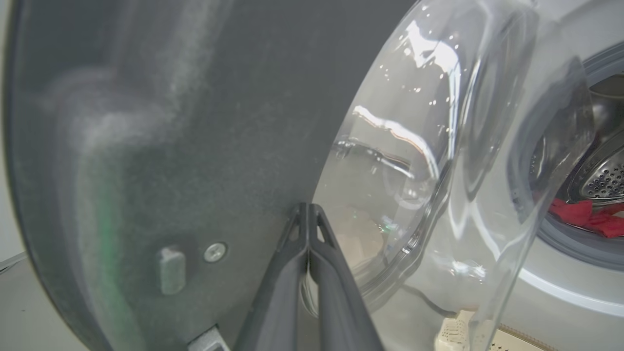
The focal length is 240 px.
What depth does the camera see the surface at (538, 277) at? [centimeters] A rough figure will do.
38
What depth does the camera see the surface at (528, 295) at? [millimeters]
398
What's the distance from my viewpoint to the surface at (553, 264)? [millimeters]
367
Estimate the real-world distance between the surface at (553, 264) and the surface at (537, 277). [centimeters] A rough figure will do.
3
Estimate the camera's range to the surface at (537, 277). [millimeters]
382
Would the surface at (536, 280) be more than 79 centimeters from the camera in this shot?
No.
